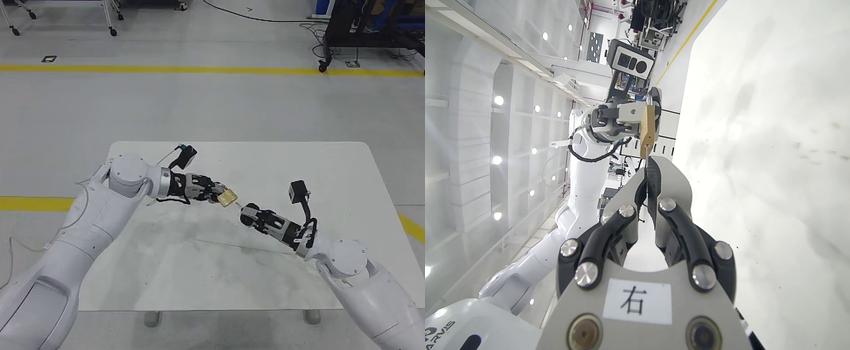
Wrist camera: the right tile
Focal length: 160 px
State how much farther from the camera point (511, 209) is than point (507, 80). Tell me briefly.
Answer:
0.748 metres behind.
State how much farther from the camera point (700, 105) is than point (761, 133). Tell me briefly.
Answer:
0.200 metres behind.
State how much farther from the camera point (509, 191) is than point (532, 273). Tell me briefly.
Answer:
3.348 metres behind.
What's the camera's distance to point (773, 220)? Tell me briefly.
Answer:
Depth: 0.191 metres.
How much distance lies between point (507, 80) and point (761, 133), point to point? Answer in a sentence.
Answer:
My estimate is 4.656 metres.
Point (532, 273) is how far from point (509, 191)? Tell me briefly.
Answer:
Best guess: 4.492 metres.
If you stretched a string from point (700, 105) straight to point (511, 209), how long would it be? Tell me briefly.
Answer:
approx 5.107 metres
